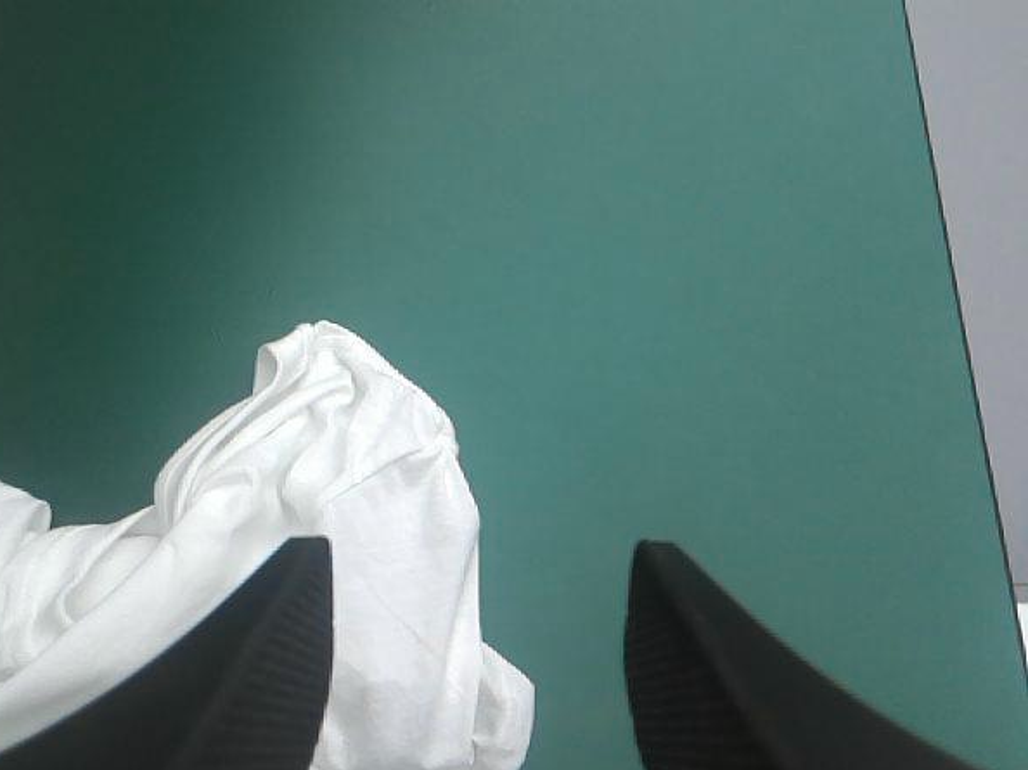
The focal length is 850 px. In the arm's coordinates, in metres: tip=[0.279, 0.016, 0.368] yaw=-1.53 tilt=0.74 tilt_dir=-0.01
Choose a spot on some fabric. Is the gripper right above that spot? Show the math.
Fabric: at (42, 613)
Spot straight below the gripper: (440, 676)
Error right in the picture ≈ -0.176 m
Error up in the picture ≈ 0.023 m
Picture right, in the arm's axes = (cos(yaw), sin(yaw)) = (cos(-1.53), sin(-1.53)) = (0.041, -0.999)
Picture up, in the arm's axes = (-sin(yaw), cos(yaw)) = (0.999, 0.041)
Move = error right × picture right + error up × picture up = -0.176 × (0.041, -0.999) + 0.023 × (0.999, 0.041) = (0.016, 0.177) m
New position = tip + move = (0.279, 0.016) + (0.016, 0.177) = (0.295, 0.193) m
Length of the move = √(0.016² + 0.177²) = 0.178 m
Lined up (within 0.02 m)? 0.178 ≥ 0.02, so no
